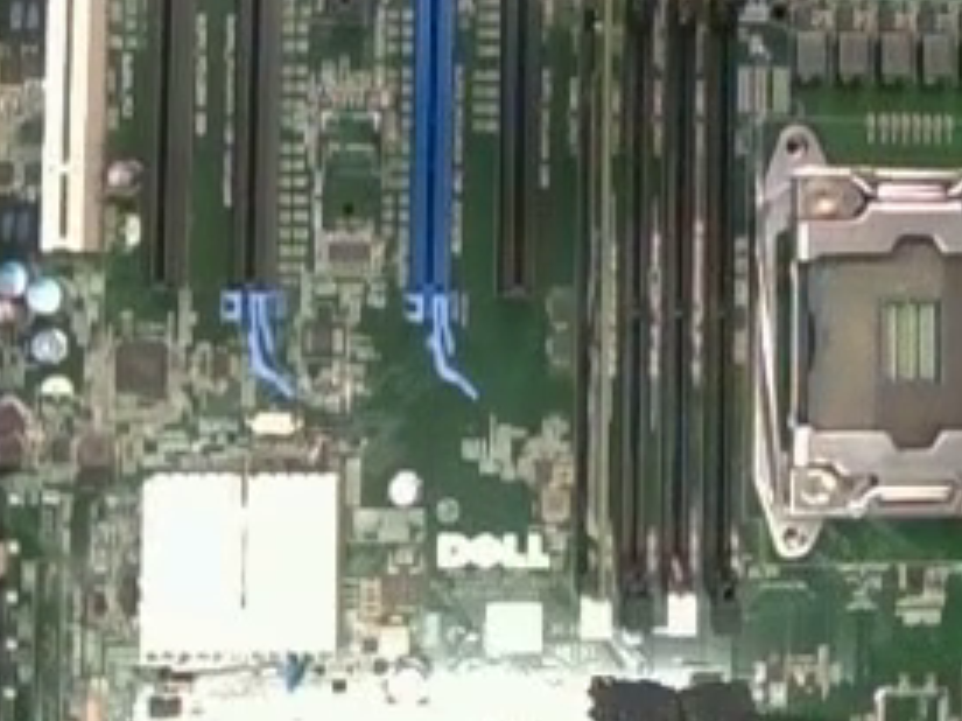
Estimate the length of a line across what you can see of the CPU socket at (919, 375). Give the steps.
Actual span ≈ 8.5 cm
Edge pixels: (917, 518), (922, 171)
Span in pixels = √((922 - 917)² + (518 - 171)²) = 347 px
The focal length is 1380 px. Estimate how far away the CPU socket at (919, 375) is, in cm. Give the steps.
Depth = focal length × actual span / span in pixels = 1380 × 8.5 / 347 = 33.8 cm
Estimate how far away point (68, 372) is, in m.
0.325
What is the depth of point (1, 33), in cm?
32.5
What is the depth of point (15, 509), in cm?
32.2
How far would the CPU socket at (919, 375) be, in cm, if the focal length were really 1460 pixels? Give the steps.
Depth = focal length × actual span / span in pixels = 1460 × 8.5 / 347 = 35.8 cm
